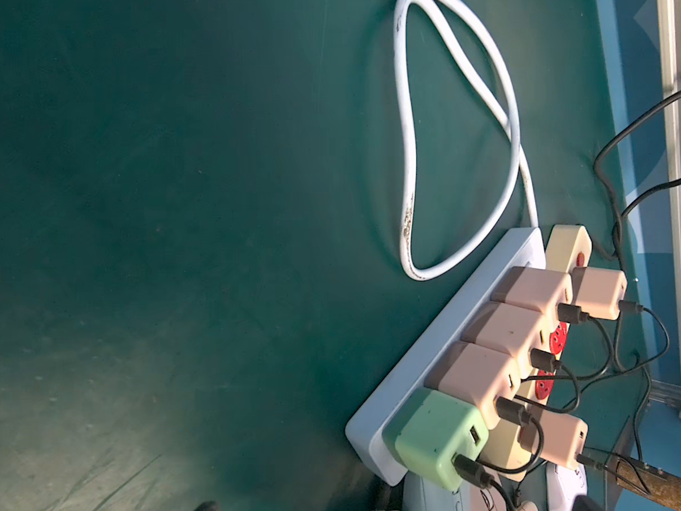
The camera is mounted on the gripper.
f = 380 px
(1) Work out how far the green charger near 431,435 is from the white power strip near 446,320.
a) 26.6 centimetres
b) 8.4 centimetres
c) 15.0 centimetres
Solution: b
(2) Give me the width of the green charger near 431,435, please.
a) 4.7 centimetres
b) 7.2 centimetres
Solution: a
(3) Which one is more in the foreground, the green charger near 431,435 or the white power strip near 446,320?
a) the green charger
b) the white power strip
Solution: a
